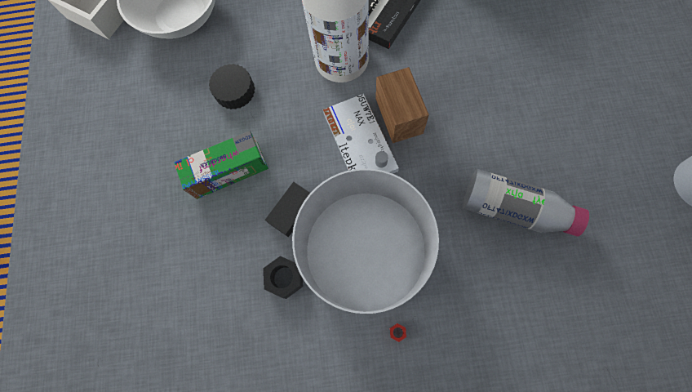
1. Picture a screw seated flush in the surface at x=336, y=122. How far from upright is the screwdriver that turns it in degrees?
0
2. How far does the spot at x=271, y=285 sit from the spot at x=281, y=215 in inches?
3.0
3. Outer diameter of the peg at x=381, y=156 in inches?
0.5
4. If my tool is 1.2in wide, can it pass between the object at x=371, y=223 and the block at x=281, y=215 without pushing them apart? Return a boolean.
False
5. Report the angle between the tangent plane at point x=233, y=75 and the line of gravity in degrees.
90
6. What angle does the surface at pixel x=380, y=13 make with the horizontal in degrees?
0
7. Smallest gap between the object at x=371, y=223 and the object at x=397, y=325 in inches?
0.7
